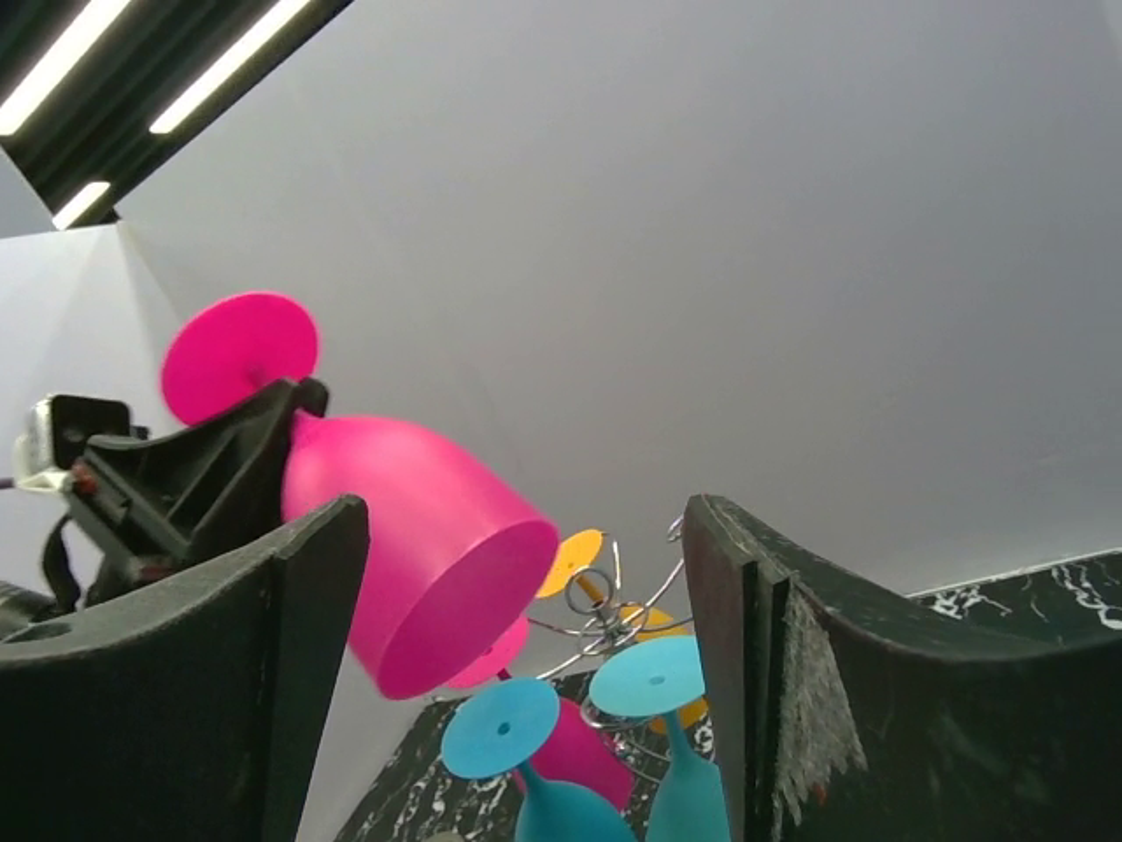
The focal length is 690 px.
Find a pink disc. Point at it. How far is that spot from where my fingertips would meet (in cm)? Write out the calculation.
Where the fingertips would meet: pixel (524, 505), depth ~ 14.9 cm
Pink disc: pixel (251, 341), depth ~ 30.1 cm
Ahead = object depth - fingertip depth = 30.1 - 14.9 = 15.2 cm
Right of the fingertips ~ -12.8 cm
Down from the fingertips ~ -5.5 cm
Straight-line distance = sqrt(ahead**2 + right**2 + down**2) = sqrt(15.2**2 + (-12.8)**2 + (-5.5)**2) = 20.6 cm
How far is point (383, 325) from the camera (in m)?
1.008
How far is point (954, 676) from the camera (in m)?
0.052
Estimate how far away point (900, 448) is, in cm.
82.3
